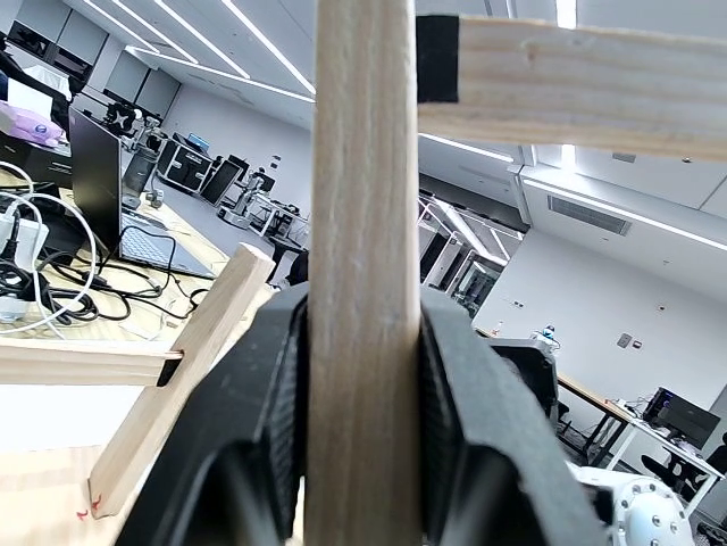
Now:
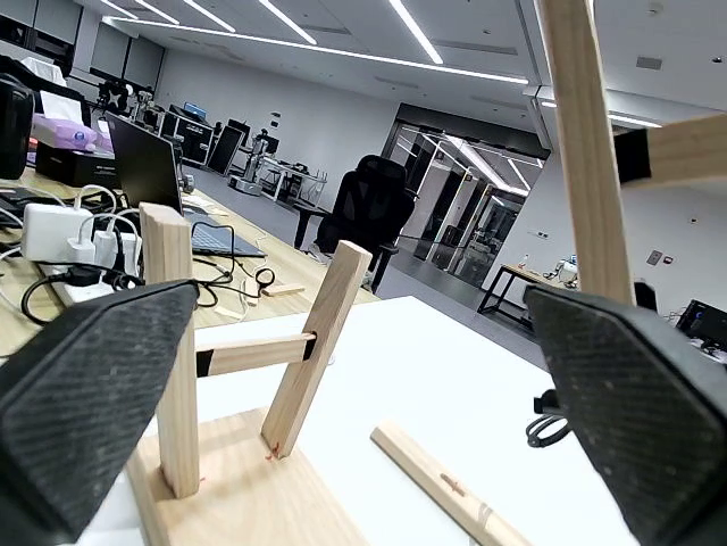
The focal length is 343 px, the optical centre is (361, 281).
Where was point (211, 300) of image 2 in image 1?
[122, 313]
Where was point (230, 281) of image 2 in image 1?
[156, 296]
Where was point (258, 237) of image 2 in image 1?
[216, 260]
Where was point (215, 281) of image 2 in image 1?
[137, 294]
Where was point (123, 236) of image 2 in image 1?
[23, 221]
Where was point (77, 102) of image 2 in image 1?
[50, 98]
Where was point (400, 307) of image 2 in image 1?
hidden
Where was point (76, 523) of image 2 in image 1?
on the gripper
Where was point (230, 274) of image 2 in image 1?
[160, 290]
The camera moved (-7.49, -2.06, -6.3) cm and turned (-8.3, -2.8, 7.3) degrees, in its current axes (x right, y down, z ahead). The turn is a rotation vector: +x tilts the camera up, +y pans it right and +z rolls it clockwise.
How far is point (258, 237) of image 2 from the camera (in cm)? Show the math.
In image 1: (216, 260)
Lens distortion: small
Corrected for the turn = (216, 260) rotated by (8.3, 2.8, -7.3) degrees = (229, 228)
Disparity in x = 229 − 258 = -29 px
Pixels from centre = 229 − 361 = -132 px
Depth = (focal length × move right − pixels from centre × move ahead) ÷ disparity = (343 × (-7.49) − (-132) × (-6.3)) ÷ (-29) = (-2569.07 − 831.6) ÷ (-29) = -3400.67 ÷ (-29) = 117.3 cm
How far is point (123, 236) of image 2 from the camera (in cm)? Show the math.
In image 1: (23, 221)
Lens distortion: small
Corrected for the turn = (23, 221) rotated by (8.3, 2.8, -7.3) degrees = (38, 215)
Disparity in x = 38 − 123 = -85 px
Pixels from centre = 38 − 361 = -323 px
Depth = (focal length × move right − pixels from centre × move ahead) ÷ disparity = (343 × (-7.49) − (-323) × (-6.3)) ÷ (-85) = (-2569.07 − 2034.9) ÷ (-85) = -4603.97 ÷ (-85) = 54.2 cm
